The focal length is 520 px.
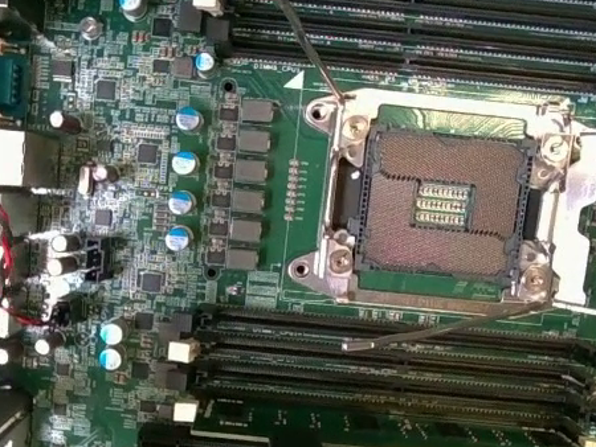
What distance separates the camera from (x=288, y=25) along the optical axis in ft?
0.602

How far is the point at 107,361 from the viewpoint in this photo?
0.178 metres

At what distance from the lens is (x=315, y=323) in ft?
0.621

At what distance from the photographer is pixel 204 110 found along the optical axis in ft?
0.608

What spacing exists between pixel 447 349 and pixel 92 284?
0.434ft

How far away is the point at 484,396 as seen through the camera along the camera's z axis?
0.636 feet

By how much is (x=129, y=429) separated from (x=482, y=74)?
182 mm

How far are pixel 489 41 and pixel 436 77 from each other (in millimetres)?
21

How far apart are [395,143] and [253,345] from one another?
0.290 ft

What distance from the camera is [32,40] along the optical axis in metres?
0.180

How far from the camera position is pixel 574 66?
193 millimetres

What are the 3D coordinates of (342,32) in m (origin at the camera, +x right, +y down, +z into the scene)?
(0.015, -0.066, 0.185)

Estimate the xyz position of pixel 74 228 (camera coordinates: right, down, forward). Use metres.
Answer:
(-0.081, 0.002, 0.184)

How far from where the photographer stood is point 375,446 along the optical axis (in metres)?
0.164

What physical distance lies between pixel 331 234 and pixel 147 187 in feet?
0.224

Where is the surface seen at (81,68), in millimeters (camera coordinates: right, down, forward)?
(-77, -55, 182)

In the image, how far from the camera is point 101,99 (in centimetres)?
18.3

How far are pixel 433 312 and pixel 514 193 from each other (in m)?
0.051
